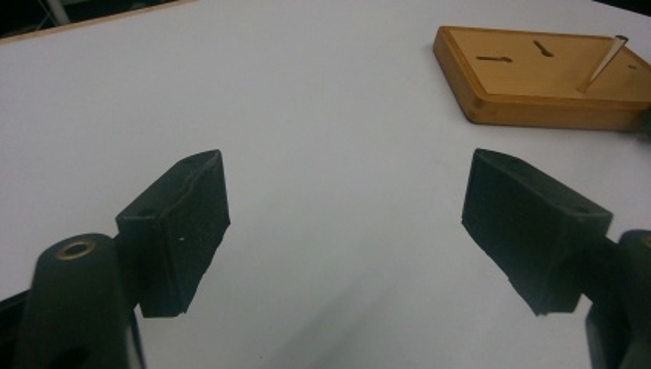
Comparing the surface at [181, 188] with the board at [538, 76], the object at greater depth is the board at [538, 76].
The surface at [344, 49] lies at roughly 31.9 cm from the camera.
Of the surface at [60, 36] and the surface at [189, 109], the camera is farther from the surface at [60, 36].
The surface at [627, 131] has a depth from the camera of 26.2 cm.
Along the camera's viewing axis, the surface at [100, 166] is 20.5 cm out.
